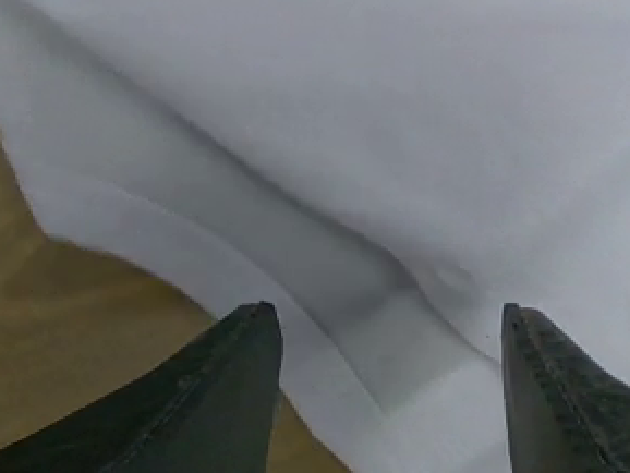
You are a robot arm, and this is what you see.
I want to know how far the spot at (352, 330) is from the camera. I need it in millimeters.
Answer: 174 mm.
From the viewpoint of this shot, is the spot at (173, 234) under 230 mm away? Yes or no?
Answer: Yes.
Which is the more faraway one, the spot at (144, 428) or the spot at (511, 51)?
Answer: The spot at (511, 51).
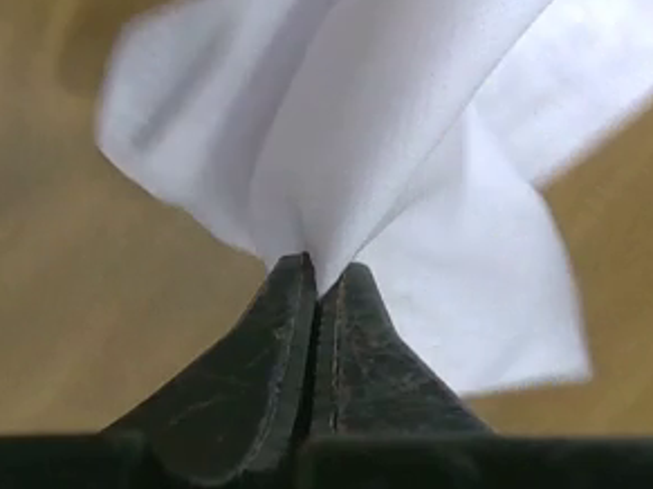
I want to know how far the spot at (378, 312) is from the camera. I need it in millimeters.
Answer: 115 mm.
From the viewpoint of this shot, is the spot at (418, 407) under 40 mm away? Yes or no?
Answer: No.
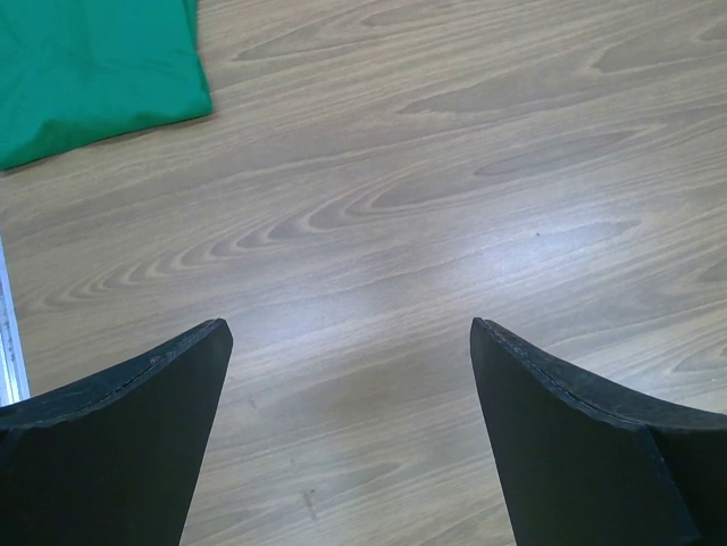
I want to know how far the spot at (527, 375) is from the camera. I need it in millimeters.
Answer: 97 mm.
From the viewpoint of this shot, is the spot at (699, 185) under 600 mm away? Yes or no?
Answer: Yes.
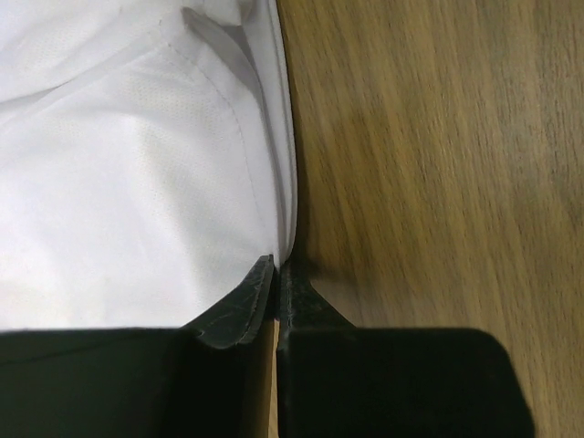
I want to know how far the spot at (183, 281) is from the camera. I need it in millimeters.
Answer: 170 mm.
From the viewpoint of this shot, is the spot at (234, 182) under 280 mm away? Yes or no?
Answer: Yes.
